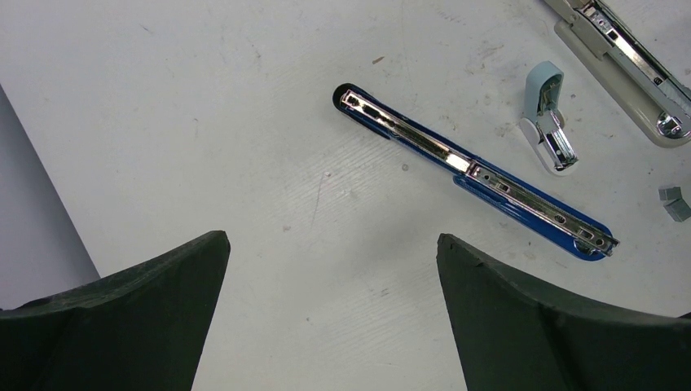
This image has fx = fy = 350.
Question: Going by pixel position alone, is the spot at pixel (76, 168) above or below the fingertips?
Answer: The spot at pixel (76, 168) appears above the fingertips in the shot.

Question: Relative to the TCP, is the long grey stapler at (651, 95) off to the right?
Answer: yes

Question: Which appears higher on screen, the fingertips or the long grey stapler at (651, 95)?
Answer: In the photo, the long grey stapler at (651, 95) appears higher than the fingertips.

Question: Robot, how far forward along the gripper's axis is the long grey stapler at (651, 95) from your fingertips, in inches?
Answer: I'd say 6.9 in.

